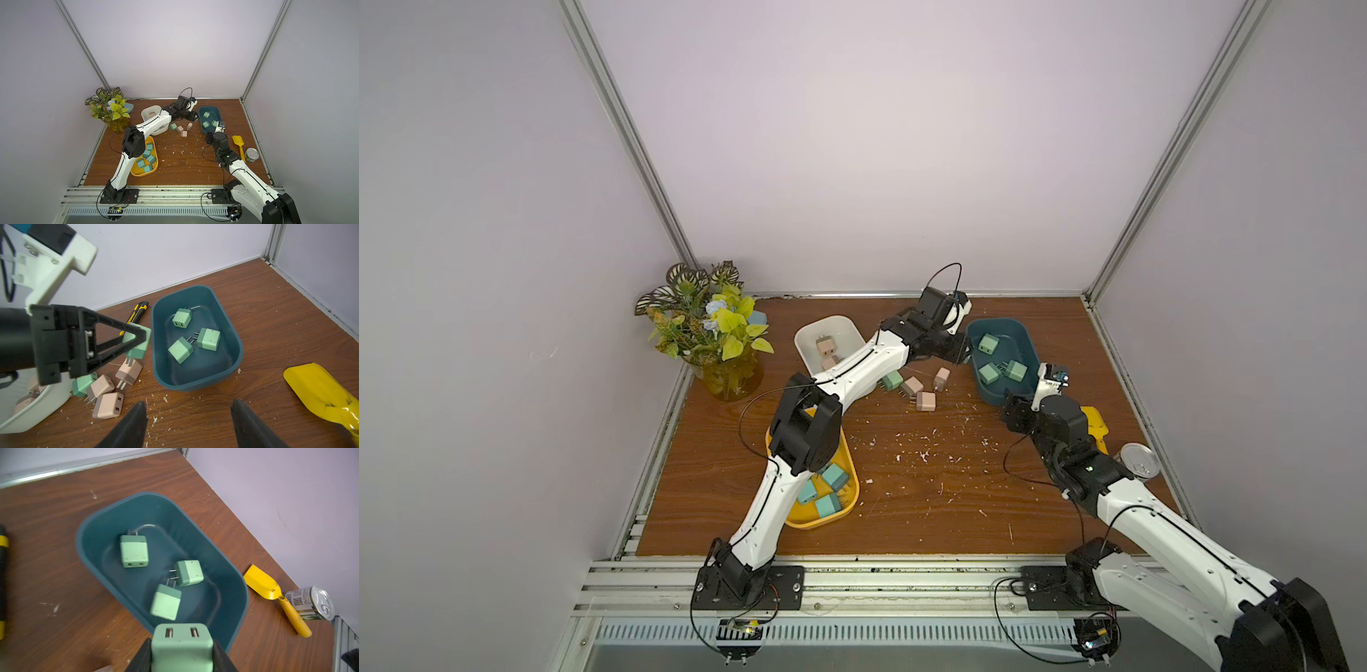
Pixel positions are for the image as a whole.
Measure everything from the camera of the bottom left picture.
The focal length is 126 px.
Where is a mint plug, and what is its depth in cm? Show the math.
Location: (181, 644)
Endpoints: (151, 647), (213, 647)
Size in the image = 213 - 151 = 62 px
True size ≈ 3.6 cm
Depth = focal length · true size / size in the image = 126 · 3.6 / 62 = 7.3 cm
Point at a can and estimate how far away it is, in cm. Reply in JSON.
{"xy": [309, 603], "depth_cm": 29.3}
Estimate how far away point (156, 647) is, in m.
0.07
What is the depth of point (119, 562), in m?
0.21
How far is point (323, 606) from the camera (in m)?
0.29
